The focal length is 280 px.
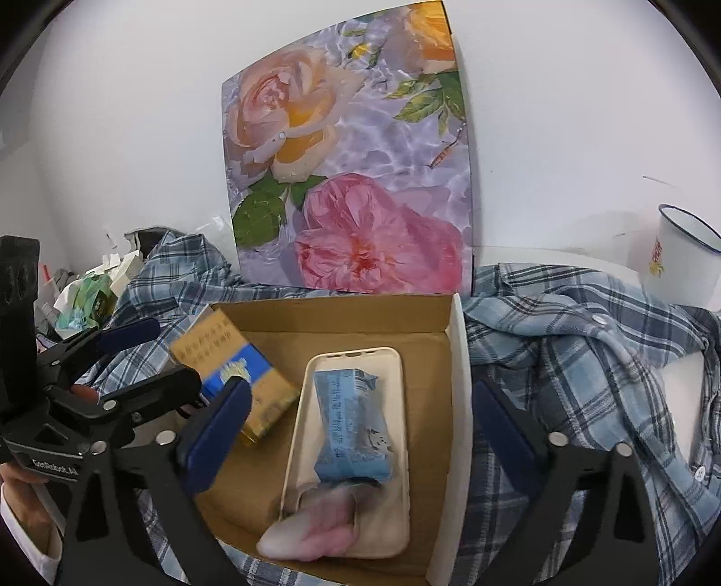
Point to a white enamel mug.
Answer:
[680, 261]

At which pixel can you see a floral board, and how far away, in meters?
[352, 171], 0.239 meters

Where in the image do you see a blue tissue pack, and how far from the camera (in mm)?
[352, 424], 135 mm

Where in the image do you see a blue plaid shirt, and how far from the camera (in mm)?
[586,360], 121 mm

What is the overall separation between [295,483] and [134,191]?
0.75 m

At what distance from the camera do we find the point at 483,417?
96 mm

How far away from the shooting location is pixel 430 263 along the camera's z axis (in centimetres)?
24.0

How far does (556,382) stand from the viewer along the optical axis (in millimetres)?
133

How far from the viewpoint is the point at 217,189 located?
1.342 feet

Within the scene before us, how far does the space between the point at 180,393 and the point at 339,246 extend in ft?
0.68

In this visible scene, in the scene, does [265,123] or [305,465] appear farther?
[265,123]

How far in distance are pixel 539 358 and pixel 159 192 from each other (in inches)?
27.58

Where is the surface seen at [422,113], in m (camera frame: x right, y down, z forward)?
(0.052, -0.157, 0.189)

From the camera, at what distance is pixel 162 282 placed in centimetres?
33.8

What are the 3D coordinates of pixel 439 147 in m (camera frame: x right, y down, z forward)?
(0.065, -0.126, 0.196)

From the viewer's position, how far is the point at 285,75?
0.22 m

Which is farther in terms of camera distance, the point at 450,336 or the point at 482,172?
the point at 482,172

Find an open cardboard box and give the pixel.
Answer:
(458, 360)

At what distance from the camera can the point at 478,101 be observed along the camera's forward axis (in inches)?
8.69

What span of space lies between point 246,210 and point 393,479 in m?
0.33

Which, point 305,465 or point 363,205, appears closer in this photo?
point 305,465

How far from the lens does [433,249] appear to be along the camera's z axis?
9.20 inches

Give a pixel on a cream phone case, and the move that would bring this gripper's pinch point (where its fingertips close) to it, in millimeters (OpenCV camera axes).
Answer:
(387, 509), offset (14, 79, -8)
